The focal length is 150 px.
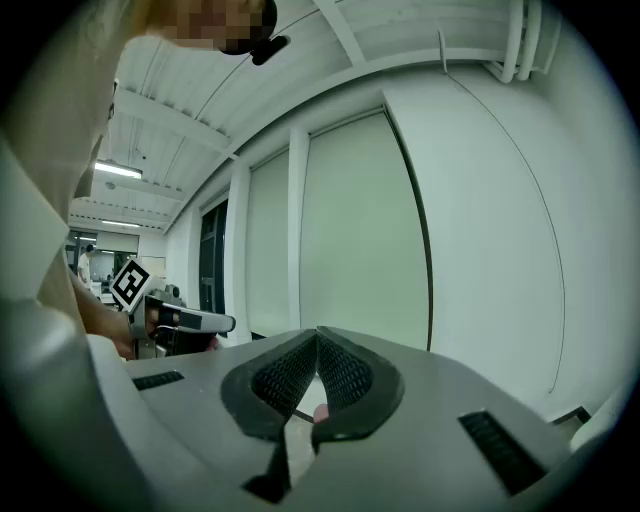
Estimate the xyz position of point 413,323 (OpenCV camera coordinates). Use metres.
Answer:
(0.490, 0.347, 0.643)

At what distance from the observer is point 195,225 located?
256.2 centimetres

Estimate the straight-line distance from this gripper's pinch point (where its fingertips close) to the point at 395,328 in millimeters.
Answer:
791

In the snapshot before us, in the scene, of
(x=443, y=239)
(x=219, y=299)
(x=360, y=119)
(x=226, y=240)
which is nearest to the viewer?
(x=443, y=239)

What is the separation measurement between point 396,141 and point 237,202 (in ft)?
5.51

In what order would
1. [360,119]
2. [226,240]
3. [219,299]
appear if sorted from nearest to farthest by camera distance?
[360,119], [226,240], [219,299]

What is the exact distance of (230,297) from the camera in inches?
58.58

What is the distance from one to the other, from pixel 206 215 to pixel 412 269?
3384 millimetres

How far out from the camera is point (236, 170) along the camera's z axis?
1697mm

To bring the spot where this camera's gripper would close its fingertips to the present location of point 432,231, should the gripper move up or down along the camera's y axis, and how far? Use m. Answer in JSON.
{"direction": "up", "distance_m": 0.164}

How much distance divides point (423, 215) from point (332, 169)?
75.9 centimetres

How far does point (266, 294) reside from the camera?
1409 millimetres

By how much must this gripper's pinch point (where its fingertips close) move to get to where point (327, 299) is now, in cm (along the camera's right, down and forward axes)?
(8.0, 22.8, 81.3)

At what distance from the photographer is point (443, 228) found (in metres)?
0.59

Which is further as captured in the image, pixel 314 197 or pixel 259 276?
pixel 259 276

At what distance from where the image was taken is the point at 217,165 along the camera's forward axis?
1734 mm

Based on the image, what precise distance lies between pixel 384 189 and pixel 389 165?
19.7 centimetres

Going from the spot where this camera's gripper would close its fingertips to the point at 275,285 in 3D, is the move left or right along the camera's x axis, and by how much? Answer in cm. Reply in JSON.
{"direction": "left", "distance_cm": 36.4}

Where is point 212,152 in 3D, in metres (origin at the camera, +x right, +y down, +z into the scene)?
(-1.477, -1.463, 1.670)

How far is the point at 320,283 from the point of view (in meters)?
0.96

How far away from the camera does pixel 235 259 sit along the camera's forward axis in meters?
1.53

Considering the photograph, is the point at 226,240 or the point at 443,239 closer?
the point at 443,239

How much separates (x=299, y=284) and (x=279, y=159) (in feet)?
4.53

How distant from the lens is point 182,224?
112.77 inches

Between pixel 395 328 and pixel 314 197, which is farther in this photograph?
pixel 314 197

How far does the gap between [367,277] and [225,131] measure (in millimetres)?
2244

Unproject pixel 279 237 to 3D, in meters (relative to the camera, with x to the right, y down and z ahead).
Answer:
(-0.335, -0.157, 1.370)
